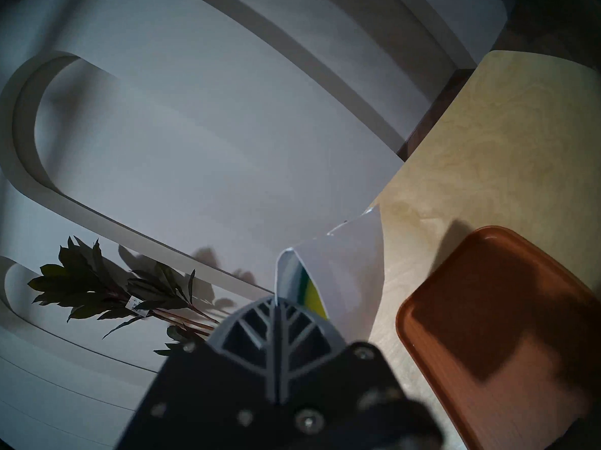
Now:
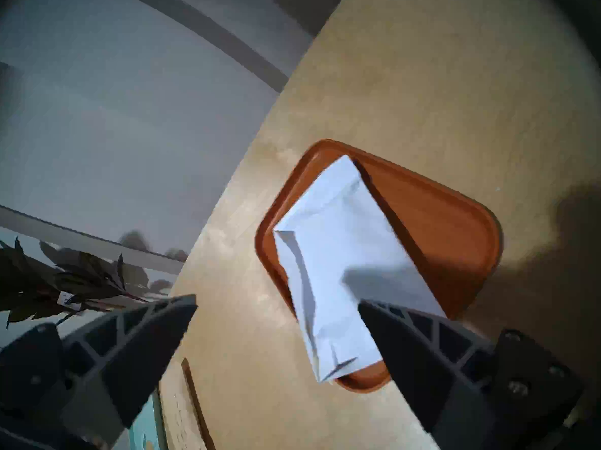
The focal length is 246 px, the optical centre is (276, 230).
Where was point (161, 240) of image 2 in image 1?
[231, 259]
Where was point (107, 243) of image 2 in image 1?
[181, 256]
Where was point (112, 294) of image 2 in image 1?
[179, 305]
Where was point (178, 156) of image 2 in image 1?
[260, 182]
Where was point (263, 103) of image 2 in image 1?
[351, 137]
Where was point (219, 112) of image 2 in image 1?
[307, 144]
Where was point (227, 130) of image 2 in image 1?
[312, 162]
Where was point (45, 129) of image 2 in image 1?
[137, 141]
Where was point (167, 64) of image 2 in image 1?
[264, 93]
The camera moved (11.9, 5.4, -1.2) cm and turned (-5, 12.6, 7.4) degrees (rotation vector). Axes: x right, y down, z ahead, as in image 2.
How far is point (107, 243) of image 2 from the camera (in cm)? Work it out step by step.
In image 1: (181, 256)
Lens distortion: too large to triangulate
Estimated depth ≈ 145.9 cm
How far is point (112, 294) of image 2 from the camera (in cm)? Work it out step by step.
In image 1: (179, 305)
Lens distortion: too large to triangulate
Estimated depth ≈ 131.6 cm
